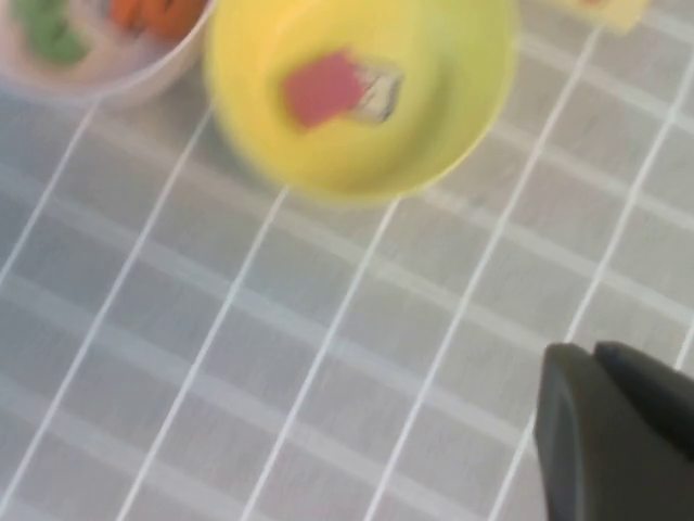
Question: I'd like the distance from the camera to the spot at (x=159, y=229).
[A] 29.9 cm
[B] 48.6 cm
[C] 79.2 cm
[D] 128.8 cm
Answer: [A]

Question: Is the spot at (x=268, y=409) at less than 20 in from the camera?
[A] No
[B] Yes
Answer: [B]

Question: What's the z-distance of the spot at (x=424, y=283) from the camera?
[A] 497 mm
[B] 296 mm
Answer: [B]

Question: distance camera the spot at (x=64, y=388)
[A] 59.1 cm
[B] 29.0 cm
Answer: [B]

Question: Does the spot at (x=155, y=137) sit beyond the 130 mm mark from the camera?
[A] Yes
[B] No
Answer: [A]

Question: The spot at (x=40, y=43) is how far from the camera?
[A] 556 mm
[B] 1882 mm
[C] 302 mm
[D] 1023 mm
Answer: [C]

